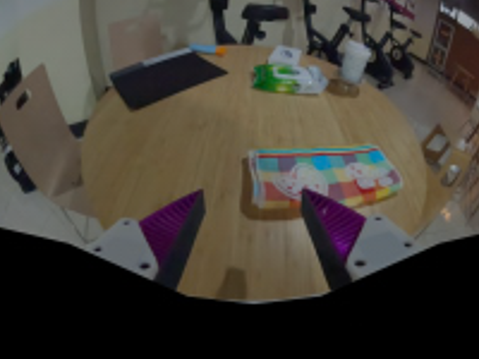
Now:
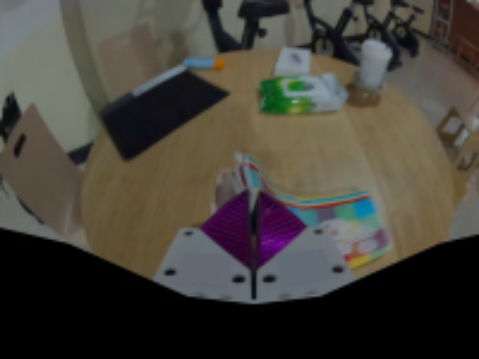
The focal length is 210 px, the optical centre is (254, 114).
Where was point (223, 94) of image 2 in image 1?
[222, 72]
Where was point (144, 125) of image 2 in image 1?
[152, 87]
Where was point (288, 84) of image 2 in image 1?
[278, 69]
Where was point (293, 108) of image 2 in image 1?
[280, 87]
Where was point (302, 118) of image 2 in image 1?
[288, 96]
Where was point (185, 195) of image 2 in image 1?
[182, 137]
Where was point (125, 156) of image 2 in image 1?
[131, 107]
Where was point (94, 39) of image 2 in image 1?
[103, 22]
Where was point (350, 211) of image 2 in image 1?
[322, 163]
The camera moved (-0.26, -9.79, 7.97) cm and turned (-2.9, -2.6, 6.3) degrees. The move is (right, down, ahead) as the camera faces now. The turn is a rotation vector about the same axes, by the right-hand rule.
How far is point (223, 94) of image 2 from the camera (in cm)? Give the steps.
In image 1: (222, 72)
Lens distortion: small
Without the rotation = (222, 72) rotated by (2.9, 2.6, -6.3) degrees = (226, 64)
Shift in y = 64 - 94 = -30 px
Pixels from centre = 64 - 114 = -50 px
Depth = (focal length * move down - pixels from centre * move ahead) / shift = (210 * (-9.79) - (-50) * 7.97) / (-30) = (-2055.9 - (-398.5)) / (-30) = -1657.4 / (-30) = 55.2 cm
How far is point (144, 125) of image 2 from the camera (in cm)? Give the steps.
In image 1: (152, 87)
Lens distortion: too large to triangulate
Depth by eye ~ 45.3 cm
